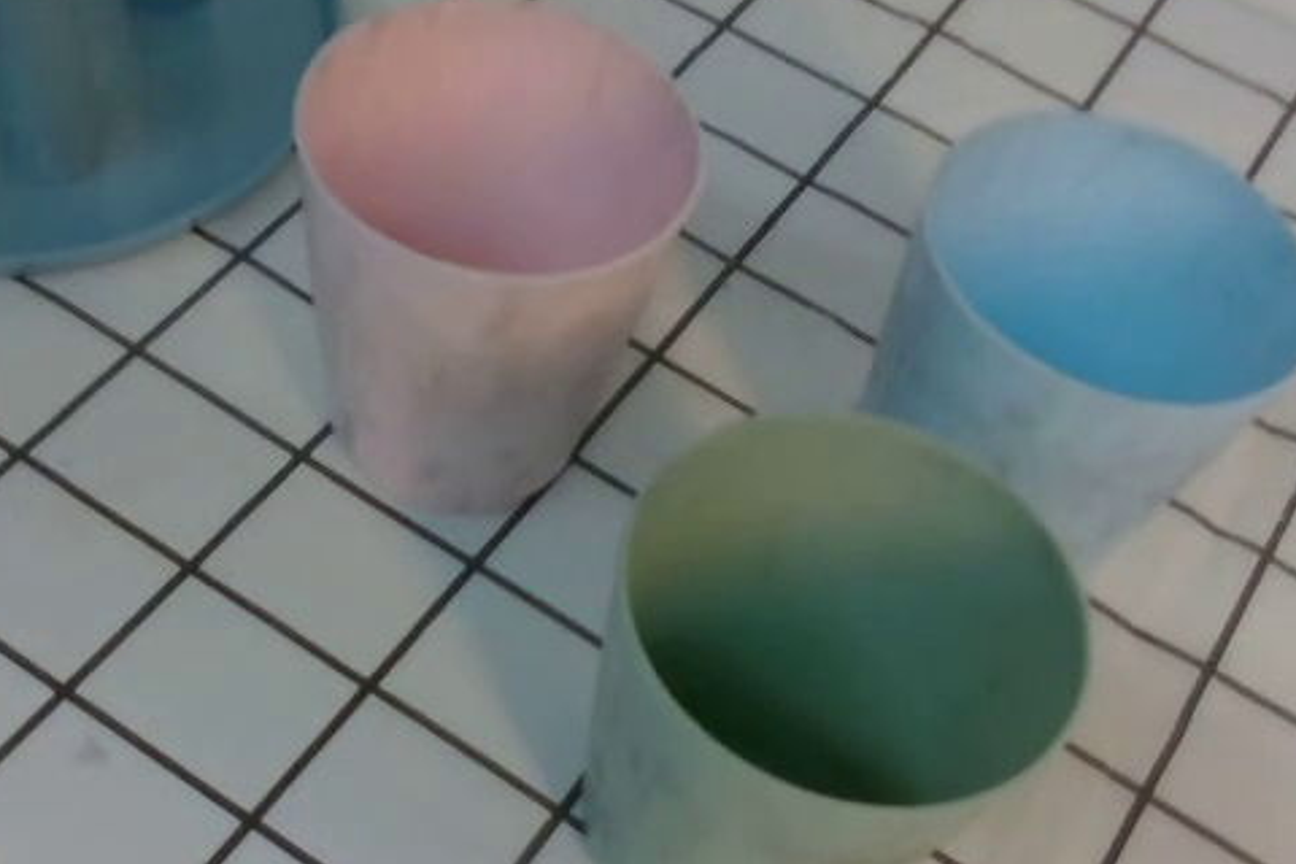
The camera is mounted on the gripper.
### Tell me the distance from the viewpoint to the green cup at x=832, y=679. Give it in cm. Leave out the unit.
32.2

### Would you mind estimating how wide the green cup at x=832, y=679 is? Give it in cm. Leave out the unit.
9.6

